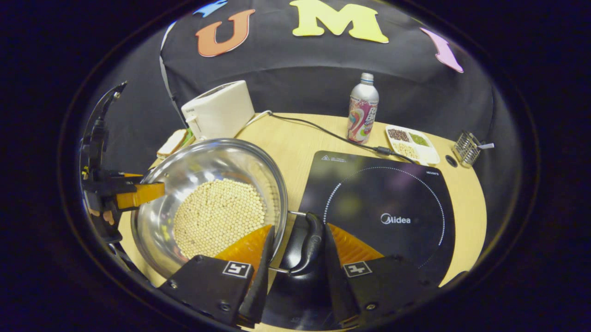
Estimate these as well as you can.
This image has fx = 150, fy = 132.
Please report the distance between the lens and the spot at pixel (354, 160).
The camera is separated from the spot at pixel (354, 160) by 24.3 centimeters.
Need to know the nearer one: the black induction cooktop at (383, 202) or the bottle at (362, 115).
For the black induction cooktop at (383, 202) versus the bottle at (362, 115), closer to the camera is the black induction cooktop.
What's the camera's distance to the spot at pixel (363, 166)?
The z-distance from the camera to the spot at pixel (363, 166) is 23.1 centimeters.
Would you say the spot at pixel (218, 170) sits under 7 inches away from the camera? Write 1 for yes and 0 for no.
0
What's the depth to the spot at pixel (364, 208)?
The spot at pixel (364, 208) appears at a camera distance of 17.8 centimeters.
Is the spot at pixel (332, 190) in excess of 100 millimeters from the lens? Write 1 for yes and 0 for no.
1
